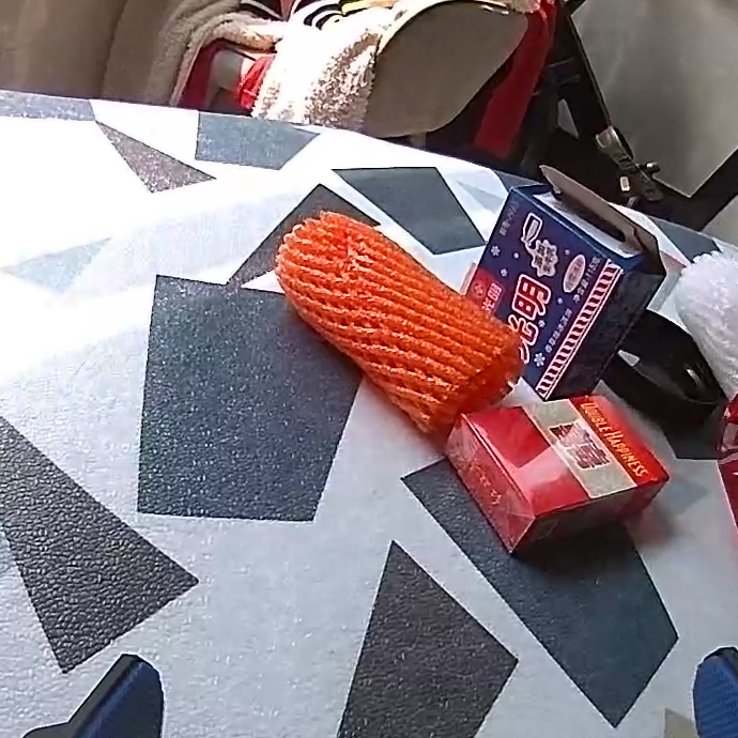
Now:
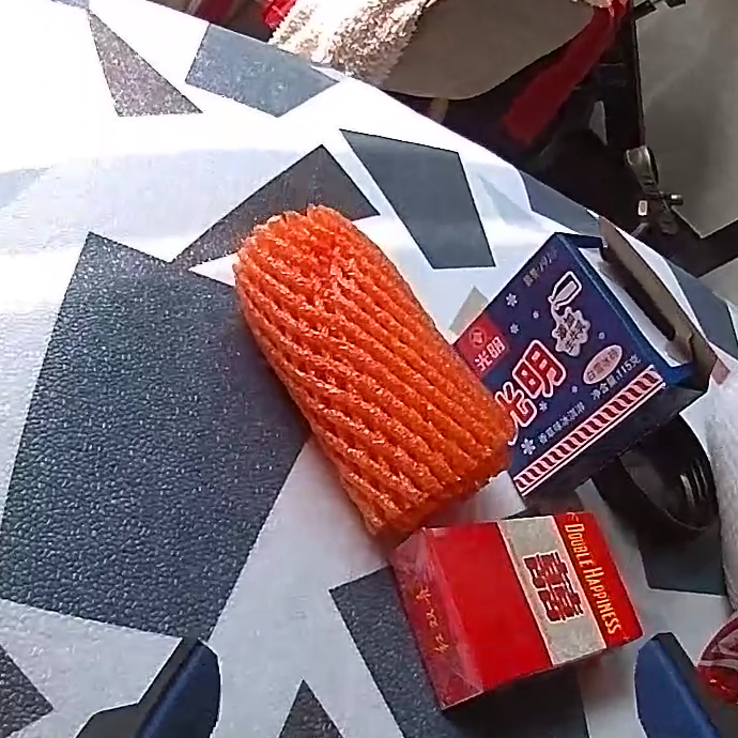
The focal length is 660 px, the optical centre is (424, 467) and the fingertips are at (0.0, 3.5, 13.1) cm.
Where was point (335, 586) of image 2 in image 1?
[405, 475]
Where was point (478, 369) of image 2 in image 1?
[485, 309]
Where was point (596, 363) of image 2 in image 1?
[569, 274]
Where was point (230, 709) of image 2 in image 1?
[340, 567]
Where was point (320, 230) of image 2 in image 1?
[333, 227]
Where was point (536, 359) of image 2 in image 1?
[526, 289]
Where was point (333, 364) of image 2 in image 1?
[365, 313]
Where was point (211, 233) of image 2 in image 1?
[251, 260]
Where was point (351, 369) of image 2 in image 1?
[379, 313]
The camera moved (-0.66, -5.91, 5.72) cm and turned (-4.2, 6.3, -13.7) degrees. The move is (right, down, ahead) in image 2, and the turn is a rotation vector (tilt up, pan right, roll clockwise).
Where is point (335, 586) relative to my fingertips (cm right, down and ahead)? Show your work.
Same point in image 1: (405, 475)
Lens distortion: small
Without the rotation = (405, 475) rotated by (4.2, -6.3, 13.7) degrees = (337, 413)
Parallax in y = 413 - 586 = -173 px
Pixels from centre = 413 - 467 = -54 px
Depth = (focal length * move down - pixels from centre * move ahead) / parallax = (660 * (-5.91) - (-54) * 5.72) / (-173) = (-3900.6 - (-308.88)) / (-173) = -3591.72 / (-173) = 20.8 cm
Right of the camera = (x - centre x) * depth / focal length = (335 - 424) * 20.8 / 660 = -2.8 cm
Down from the camera = (y - centre y) * depth / focal length = (586 - 467) * 20.8 / 660 = 3.8 cm
Offset = (right, down, depth) - fingertips = (-2.8, 3.8, 20.8) - (0.0, 3.5, 13.1) = (-2.8, 0.3, 7.7) cm
If I closed now, would that point be between the fingertips? no
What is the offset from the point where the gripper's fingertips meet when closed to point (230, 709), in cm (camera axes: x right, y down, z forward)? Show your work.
Same point in image 1: (340, 567)
Lens distortion: too large to triangulate
Depth ≈ 16.6 cm
Right of the camera ≈ -5.3 cm
Down from the camera ≈ 6.6 cm
Offset = (right, down, depth) - fingertips = (-5.3, 6.6, 16.6) - (0.0, 3.5, 13.1) = (-5.3, 3.1, 3.5) cm
If I closed now, would that point be between the fingertips? no
